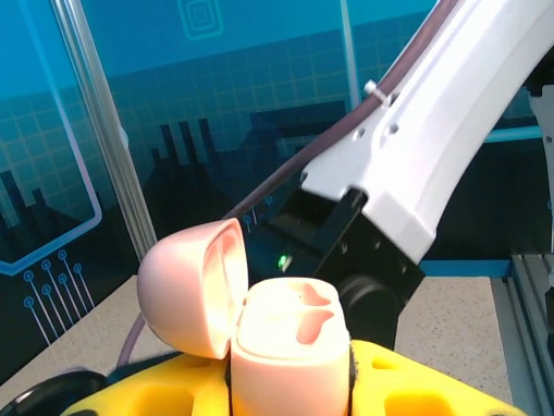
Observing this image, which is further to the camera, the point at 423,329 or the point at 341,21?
the point at 341,21

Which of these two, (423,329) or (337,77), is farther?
(337,77)

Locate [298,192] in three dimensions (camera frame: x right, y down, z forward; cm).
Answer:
(1.1, -0.8, 21.8)

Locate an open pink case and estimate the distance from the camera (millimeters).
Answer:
(288,357), 62 millimeters

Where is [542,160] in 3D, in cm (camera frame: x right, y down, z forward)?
(40.4, -7.2, 63.0)

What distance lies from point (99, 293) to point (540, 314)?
75.7 centimetres

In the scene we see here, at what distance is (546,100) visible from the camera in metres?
0.292

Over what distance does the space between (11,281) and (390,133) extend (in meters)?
0.694

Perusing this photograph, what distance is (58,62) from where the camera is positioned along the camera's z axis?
779 millimetres

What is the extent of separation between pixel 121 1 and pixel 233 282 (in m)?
0.821

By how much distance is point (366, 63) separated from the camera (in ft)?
2.180

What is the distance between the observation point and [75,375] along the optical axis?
1.948 ft

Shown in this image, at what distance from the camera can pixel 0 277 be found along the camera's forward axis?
66.3 centimetres

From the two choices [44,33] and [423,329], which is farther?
[44,33]

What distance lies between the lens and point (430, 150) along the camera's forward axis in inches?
7.67

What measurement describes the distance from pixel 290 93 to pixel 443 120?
552 mm

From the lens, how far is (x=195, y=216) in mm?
894

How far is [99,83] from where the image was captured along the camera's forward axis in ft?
2.697
